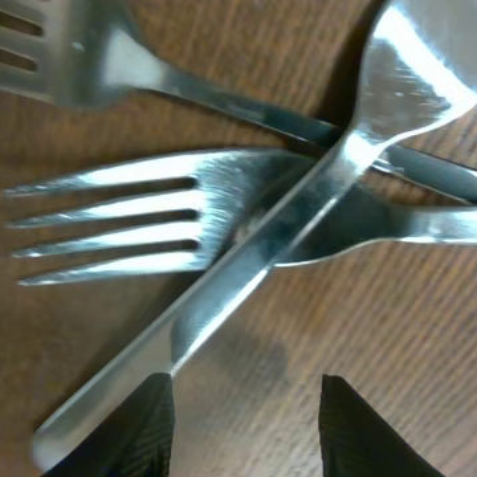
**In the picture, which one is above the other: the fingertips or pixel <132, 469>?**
the fingertips

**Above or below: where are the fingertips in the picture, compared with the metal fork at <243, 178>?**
below

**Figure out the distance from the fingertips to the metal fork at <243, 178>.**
approx 4.7 cm

